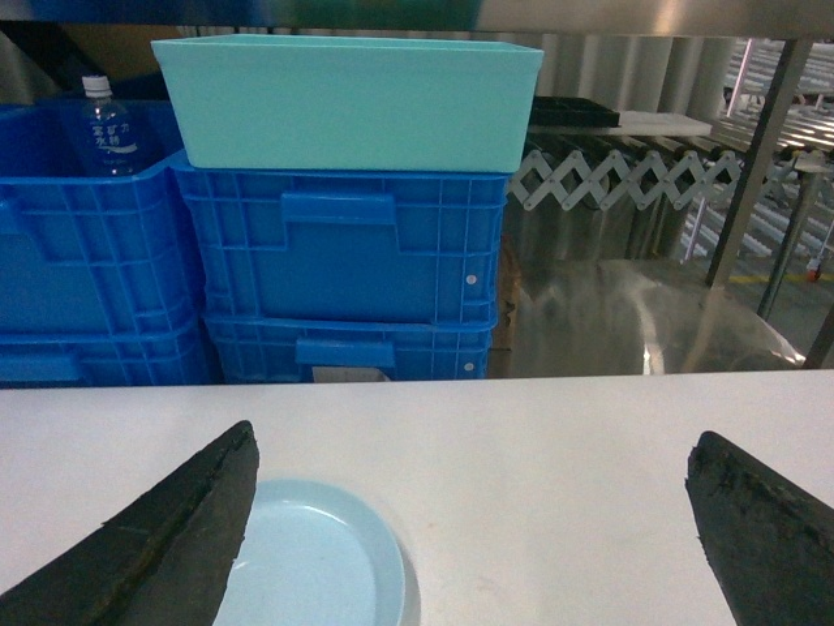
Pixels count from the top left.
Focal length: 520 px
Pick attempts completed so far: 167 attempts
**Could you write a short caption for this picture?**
A gripper hovers over a white table with a pale round plate, with stacked crates behind it.

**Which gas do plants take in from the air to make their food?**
Carbon dioxide

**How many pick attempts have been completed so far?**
167 attempts

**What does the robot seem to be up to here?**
It seems to be reaching over the table with its gripper open, perhaps to pick up the round plate.

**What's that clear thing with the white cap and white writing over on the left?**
It's a plastic bottle with a blue label.

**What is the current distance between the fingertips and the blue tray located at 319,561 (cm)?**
30.9 centimeters.

